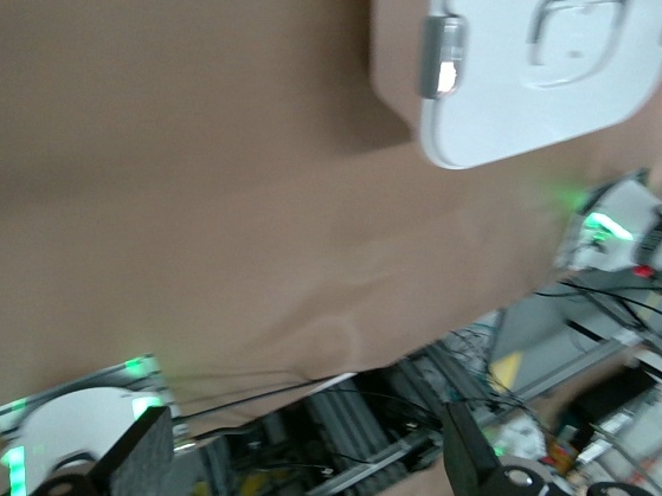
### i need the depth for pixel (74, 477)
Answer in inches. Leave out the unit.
4.3

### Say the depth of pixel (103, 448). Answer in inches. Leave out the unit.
22.3

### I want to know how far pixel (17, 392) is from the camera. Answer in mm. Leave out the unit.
571

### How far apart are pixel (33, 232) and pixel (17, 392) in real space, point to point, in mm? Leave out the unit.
237

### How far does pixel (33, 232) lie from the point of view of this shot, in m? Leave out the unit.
0.466

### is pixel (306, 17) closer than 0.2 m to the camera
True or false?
false

